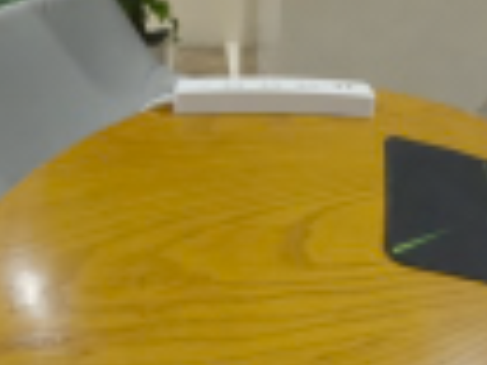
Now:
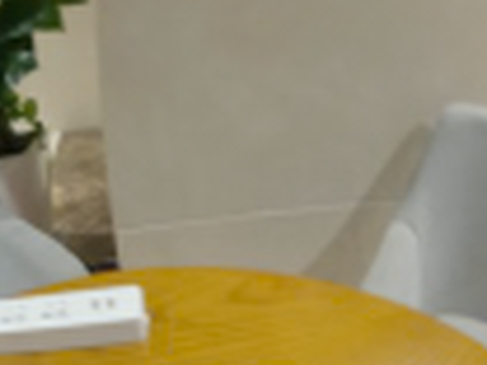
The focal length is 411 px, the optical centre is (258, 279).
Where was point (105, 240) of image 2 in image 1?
hidden
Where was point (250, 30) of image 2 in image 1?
out of view
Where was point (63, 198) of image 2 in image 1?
hidden
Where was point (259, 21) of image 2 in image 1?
out of view
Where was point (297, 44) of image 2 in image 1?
out of view
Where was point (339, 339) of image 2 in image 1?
out of view
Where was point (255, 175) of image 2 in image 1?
[399, 69]
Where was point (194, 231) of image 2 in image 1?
hidden
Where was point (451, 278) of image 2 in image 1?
out of view
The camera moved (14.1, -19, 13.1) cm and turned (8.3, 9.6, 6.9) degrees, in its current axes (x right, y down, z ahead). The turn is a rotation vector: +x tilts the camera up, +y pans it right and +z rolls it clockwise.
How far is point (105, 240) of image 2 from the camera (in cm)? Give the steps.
Match in image 1: hidden, so can't triangulate
Depth ≈ 189.7 cm
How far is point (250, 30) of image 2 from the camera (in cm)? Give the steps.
Match in image 1: out of view, so can't triangulate
Depth ≈ 65.0 cm
